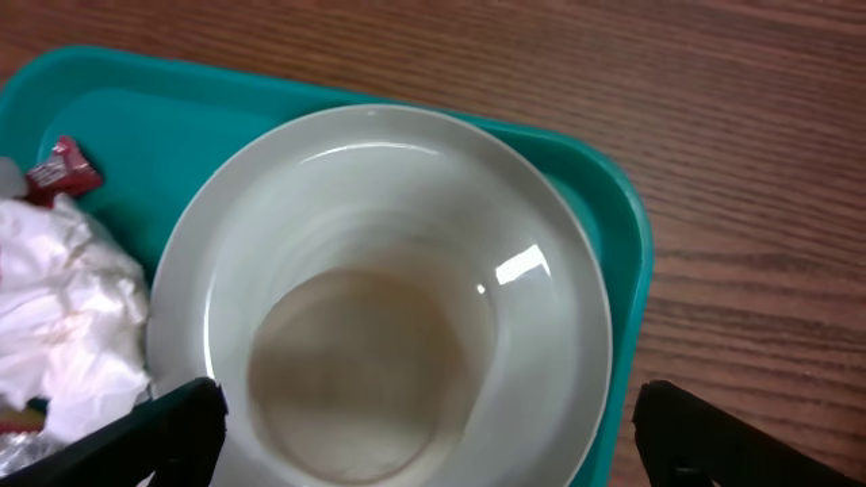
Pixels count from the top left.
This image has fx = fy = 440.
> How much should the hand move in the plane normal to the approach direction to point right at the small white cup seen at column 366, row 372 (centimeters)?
2.7 centimetres left and 5.9 centimetres down
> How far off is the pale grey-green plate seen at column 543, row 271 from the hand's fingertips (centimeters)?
About 9.8 centimetres
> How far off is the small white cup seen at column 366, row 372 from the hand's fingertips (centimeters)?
About 10.0 centimetres
